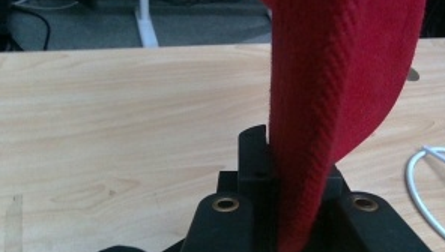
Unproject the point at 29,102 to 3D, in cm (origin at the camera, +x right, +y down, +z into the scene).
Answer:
(-17.2, -2.0, 30.5)

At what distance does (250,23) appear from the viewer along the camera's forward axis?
1.836 m

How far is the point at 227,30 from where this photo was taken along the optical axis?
1.737m

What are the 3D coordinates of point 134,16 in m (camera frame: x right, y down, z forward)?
(-0.437, -0.553, 1.701)

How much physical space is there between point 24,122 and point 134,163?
0.103 m

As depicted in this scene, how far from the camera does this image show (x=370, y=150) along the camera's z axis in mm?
324

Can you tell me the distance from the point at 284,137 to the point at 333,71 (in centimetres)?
2.0

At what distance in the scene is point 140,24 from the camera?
1.582 metres

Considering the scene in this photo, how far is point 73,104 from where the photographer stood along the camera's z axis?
0.312 m

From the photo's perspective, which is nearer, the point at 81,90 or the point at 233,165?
the point at 233,165

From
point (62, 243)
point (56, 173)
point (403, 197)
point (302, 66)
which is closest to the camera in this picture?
point (302, 66)

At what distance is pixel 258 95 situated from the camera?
36.4 cm

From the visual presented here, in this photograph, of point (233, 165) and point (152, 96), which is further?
point (152, 96)

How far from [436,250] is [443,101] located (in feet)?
0.803

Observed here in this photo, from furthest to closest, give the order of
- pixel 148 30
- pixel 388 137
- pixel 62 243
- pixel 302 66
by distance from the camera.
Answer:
pixel 148 30, pixel 388 137, pixel 62 243, pixel 302 66

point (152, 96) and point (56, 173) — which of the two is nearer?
point (56, 173)

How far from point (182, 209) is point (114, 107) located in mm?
129

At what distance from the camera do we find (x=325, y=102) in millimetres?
64

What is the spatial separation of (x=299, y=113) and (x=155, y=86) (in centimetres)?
29.6

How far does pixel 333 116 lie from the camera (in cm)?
6.5

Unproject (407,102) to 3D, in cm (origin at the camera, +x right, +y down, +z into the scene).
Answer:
(23.4, -3.0, 39.9)

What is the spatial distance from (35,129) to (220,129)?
15.8 cm

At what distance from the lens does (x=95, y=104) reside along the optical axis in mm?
316
